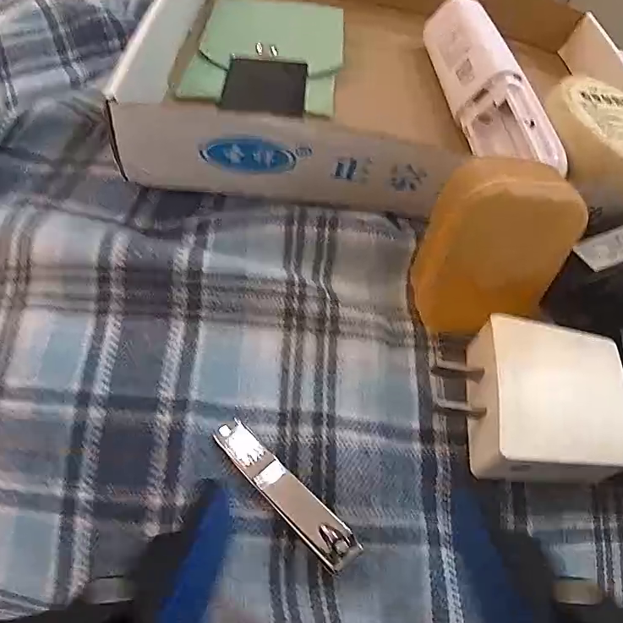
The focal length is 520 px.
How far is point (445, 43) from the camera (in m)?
0.224
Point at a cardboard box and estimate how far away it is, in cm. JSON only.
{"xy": [258, 157], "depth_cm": 16.0}
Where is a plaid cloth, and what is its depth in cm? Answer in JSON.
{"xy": [4, 310], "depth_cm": 14.4}
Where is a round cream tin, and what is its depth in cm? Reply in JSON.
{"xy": [613, 132], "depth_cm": 17.3}
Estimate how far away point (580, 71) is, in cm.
26.7
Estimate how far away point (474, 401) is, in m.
0.151
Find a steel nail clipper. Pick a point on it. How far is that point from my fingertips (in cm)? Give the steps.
Where the fingertips would meet: at (341, 491), depth ≈ 13.1 cm
Steel nail clipper: at (288, 498), depth ≈ 13.1 cm
Forward = object depth − fingertip depth = 13.1 − 13.1 = 0.0 cm
Right of the fingertips ≈ -1.4 cm
Down from the fingertips ≈ 0.2 cm
Total distance = √(forward² + right² + down²) = √(0.0² + (-1.4)² + 0.2²) = 1.4 cm
